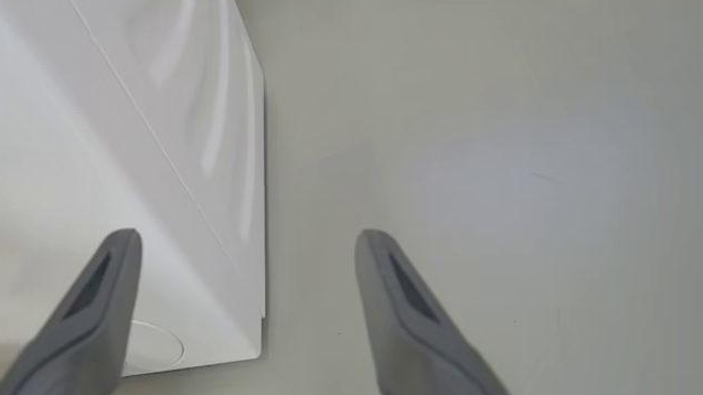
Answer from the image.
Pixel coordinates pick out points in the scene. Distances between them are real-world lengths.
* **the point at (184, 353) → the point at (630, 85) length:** 494 mm
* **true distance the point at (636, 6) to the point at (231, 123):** 471 mm
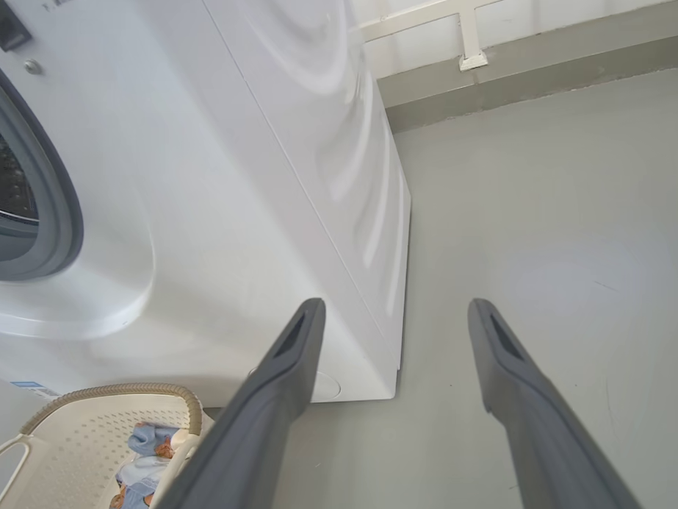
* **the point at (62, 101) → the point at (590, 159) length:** 713 mm
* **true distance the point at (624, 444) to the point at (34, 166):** 542 mm
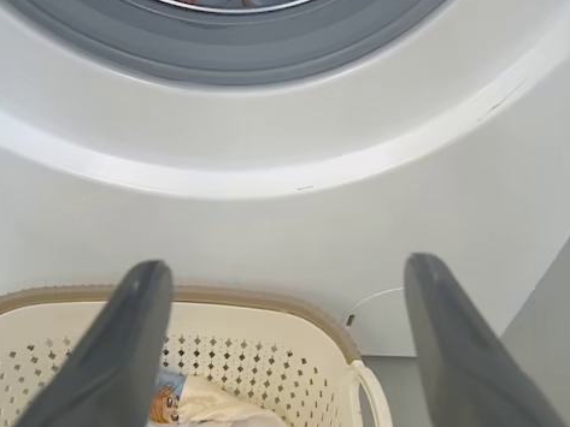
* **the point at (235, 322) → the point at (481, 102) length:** 243 mm
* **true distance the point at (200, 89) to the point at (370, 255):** 188 mm
